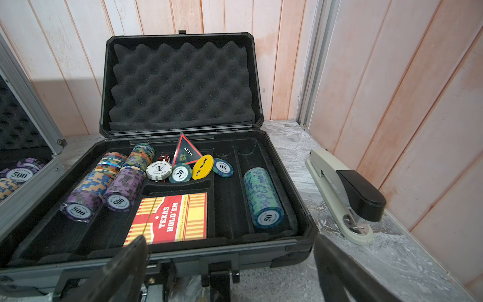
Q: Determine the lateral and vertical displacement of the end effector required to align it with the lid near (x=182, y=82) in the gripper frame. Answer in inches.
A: 4.6 left and 1.7 up
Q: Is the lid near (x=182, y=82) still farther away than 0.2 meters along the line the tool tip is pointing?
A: yep
